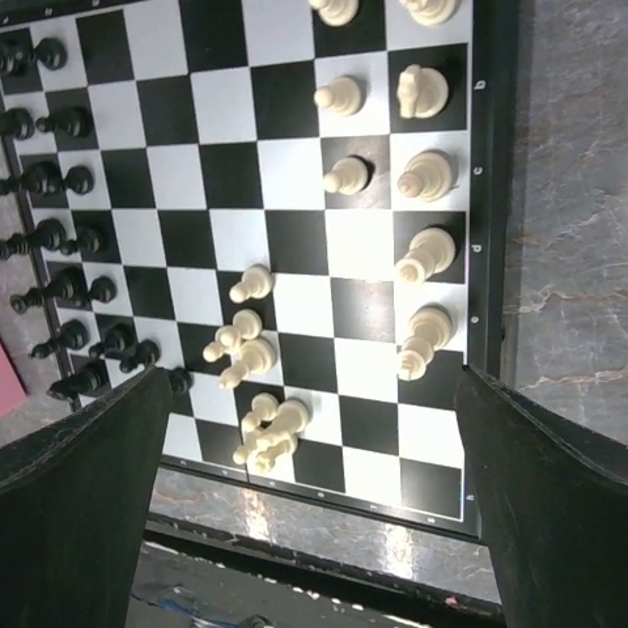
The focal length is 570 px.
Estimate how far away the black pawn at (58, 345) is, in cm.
32.9
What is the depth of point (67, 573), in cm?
8.8
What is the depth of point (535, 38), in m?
0.21
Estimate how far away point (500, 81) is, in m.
0.21
